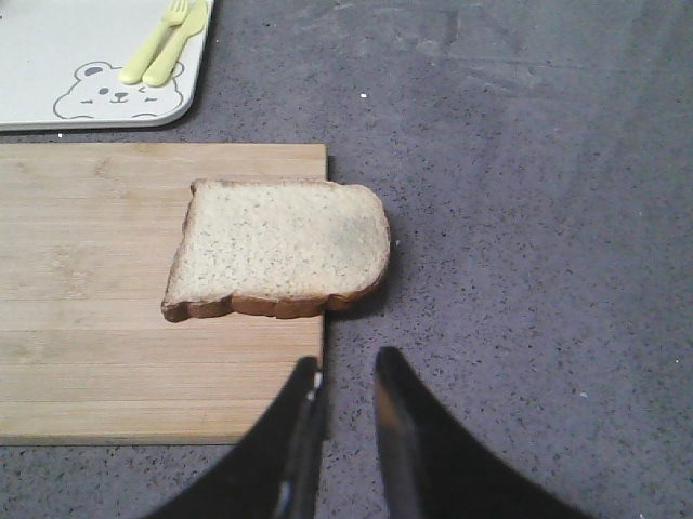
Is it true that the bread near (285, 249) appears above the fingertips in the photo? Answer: Yes.
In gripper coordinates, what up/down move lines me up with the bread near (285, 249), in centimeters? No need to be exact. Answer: Down 5 cm.
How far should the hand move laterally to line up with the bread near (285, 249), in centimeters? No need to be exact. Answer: Left 4 cm.
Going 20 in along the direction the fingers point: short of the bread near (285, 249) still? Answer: No.
